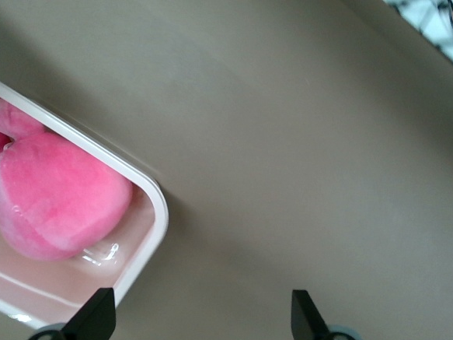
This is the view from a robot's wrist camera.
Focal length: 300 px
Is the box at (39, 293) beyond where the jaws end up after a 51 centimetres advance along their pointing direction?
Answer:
No
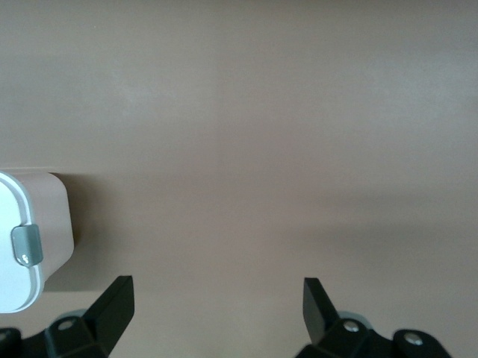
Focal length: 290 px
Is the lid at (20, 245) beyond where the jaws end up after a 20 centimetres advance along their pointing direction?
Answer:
Yes
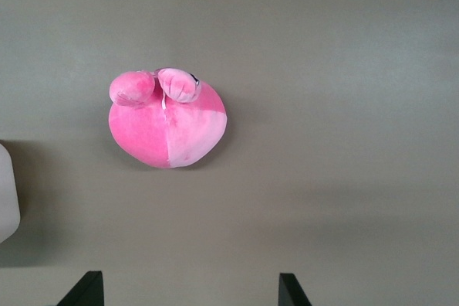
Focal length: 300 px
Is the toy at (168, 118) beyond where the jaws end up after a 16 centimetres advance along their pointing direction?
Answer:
Yes
